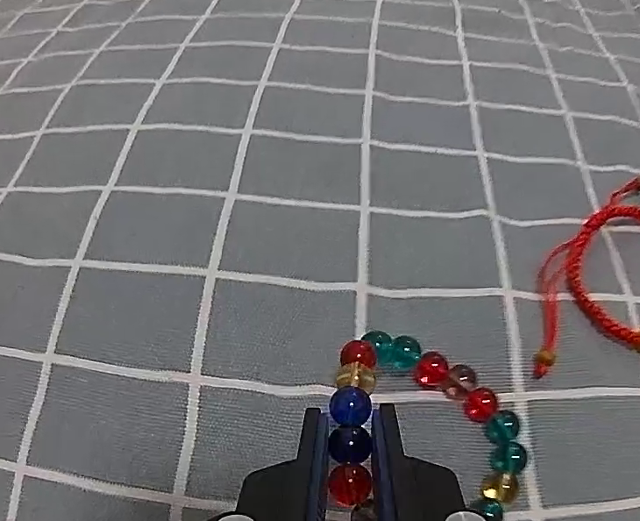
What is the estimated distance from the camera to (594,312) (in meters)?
0.163

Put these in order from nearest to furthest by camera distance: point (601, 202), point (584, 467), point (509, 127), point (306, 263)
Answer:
point (584, 467)
point (306, 263)
point (601, 202)
point (509, 127)

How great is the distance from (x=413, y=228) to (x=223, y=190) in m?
0.072

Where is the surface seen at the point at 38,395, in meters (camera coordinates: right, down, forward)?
(-0.087, 0.039, 0.145)

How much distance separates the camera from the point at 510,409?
14.7 cm

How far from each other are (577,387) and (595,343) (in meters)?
0.019

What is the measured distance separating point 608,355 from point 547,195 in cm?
7.6

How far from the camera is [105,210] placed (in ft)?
0.627

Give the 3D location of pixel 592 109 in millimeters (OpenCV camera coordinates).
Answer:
(140, -81, 247)

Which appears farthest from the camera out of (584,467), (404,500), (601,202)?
(601,202)

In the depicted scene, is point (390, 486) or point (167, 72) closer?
point (390, 486)

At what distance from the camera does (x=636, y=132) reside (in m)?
0.239

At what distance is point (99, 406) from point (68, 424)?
11 millimetres

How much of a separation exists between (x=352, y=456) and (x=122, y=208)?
129 mm

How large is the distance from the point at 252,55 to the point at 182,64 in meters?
0.035

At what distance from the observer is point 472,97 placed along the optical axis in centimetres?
24.5

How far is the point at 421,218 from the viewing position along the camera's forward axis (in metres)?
0.195

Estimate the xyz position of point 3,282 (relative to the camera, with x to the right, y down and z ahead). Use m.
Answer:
(-0.113, 0.006, 0.169)

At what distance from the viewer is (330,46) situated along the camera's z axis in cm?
26.9

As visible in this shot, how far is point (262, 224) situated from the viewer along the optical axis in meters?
0.190

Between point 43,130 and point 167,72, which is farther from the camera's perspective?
point 167,72

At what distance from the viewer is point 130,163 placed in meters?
0.207
